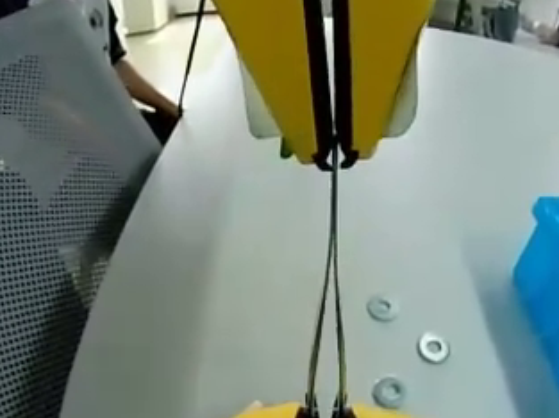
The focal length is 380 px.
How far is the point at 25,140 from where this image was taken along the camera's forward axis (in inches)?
7.63

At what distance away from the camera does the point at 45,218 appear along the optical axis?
0.651 ft

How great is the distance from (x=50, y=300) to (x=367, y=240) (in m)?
0.19

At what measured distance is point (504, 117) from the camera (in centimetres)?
35.6

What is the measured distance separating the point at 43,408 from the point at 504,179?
352mm

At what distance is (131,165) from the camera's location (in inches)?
10.92

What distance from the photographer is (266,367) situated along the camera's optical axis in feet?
0.51

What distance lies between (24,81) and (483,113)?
41.9 centimetres

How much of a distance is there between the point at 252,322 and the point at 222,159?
0.484 feet

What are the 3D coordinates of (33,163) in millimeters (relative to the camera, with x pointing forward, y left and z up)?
(196, 153, 30)

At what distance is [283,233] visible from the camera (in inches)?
8.75

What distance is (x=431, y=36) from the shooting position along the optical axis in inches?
24.61

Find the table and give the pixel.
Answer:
(202, 309)

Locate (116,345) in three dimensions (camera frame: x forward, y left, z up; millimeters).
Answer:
(165, 82, -65)

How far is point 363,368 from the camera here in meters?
0.15

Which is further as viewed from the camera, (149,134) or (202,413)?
(149,134)

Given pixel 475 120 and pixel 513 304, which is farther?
pixel 475 120

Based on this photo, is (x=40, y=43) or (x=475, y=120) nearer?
(x=40, y=43)
